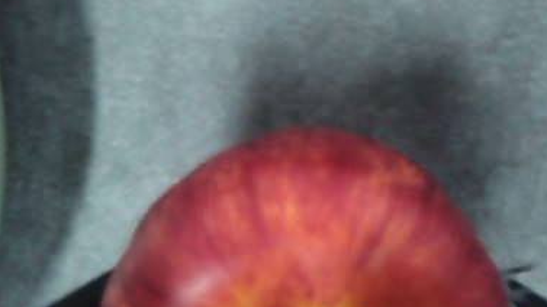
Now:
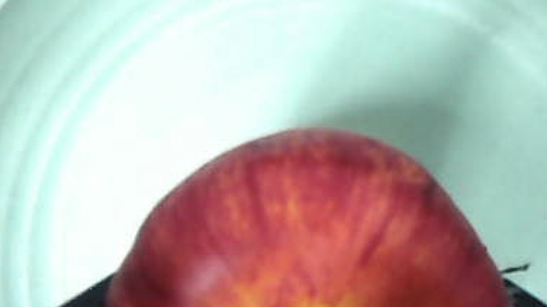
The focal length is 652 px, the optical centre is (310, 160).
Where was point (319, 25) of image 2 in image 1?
out of view
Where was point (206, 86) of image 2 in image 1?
out of view
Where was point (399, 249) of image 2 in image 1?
moved
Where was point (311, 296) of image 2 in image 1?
moved
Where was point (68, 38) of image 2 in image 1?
out of view
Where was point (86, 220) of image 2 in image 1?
out of view
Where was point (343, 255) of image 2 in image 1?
moved
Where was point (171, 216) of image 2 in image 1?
on the gripper
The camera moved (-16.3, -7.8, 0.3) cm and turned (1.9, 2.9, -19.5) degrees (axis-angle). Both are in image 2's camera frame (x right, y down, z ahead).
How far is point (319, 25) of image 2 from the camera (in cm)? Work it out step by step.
In image 1: out of view, so can't triangulate
Depth ≈ 17.5 cm
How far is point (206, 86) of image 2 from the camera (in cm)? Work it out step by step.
In image 1: out of view, so can't triangulate
Depth ≈ 17.5 cm
